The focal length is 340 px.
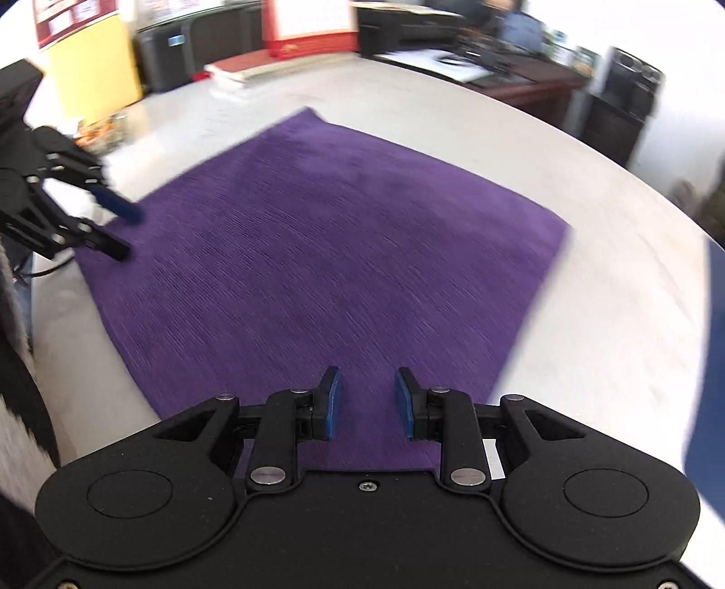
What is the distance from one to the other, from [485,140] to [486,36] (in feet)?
4.34

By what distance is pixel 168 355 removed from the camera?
17.5 centimetres

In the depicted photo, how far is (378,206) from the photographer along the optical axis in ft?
0.85

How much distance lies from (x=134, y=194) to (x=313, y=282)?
244 millimetres

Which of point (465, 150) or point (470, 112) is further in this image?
point (470, 112)

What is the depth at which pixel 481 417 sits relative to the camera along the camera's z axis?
0.09 meters

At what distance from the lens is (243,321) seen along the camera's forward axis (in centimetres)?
19.1

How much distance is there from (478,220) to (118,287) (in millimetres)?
283

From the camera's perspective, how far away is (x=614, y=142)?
111.0cm

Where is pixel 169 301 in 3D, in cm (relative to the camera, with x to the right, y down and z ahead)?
(-13.1, 0.1, 19.8)

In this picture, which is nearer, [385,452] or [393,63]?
[385,452]

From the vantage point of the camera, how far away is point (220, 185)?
0.28 m

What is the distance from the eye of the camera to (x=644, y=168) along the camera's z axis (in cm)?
123.3

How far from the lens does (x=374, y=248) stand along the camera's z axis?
0.749 feet

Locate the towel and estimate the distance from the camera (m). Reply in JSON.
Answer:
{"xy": [317, 253], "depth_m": 0.224}

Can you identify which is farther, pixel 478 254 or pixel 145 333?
pixel 478 254

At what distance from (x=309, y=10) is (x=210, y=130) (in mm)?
338

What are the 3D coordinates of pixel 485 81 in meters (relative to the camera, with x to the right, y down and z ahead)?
(0.271, -0.501, 0.629)
